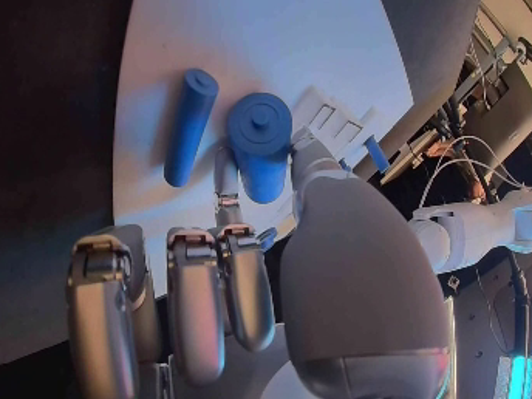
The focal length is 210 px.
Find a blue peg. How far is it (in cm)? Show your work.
Location: (190, 126)
Edges: (168, 183), (205, 71)
Size in the image = √((205 - 168)² + (183 - 71)²) = 118 px
Actual size ≈ 4.8 cm
Distance from the camera = focal length × actual size / size in the image = 210 × 4.8 / 118 = 8.5 cm
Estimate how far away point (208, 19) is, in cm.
6.3
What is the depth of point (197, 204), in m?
0.157
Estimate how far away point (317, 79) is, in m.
0.125
